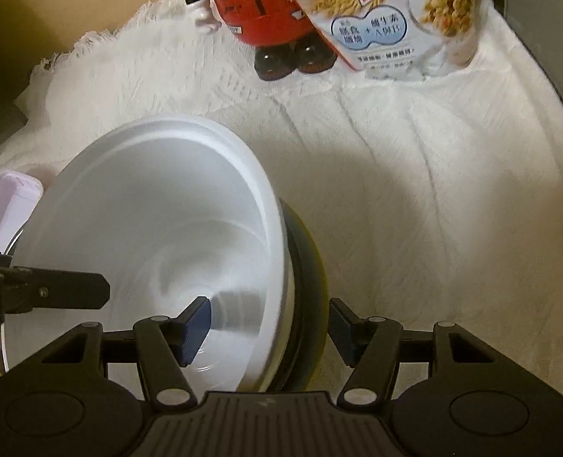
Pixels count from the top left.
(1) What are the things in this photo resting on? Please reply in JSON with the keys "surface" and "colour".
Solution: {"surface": "cloth", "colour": "cream"}
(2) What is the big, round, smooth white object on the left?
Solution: A white bowl
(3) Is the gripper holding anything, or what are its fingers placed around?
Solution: Fingers straddle the bowl's rim; grip unclear
(4) The cereal bag @ (394, 5) is how far from the white bowl @ (160, 230)? I need it in centimetres. Digits only.
Solution: 22.4
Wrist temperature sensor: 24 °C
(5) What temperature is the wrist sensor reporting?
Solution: The wrist sensor is reporting 24 °C.
(6) How far does the surface at (155, 97) lie from the point of view of this shot? I need it in centimetres. Digits only.
Solution: 34.6
(7) Depth to the lilac box @ (4, 210), please. I need it in centimetres. Digits only.
Solution: 34.8
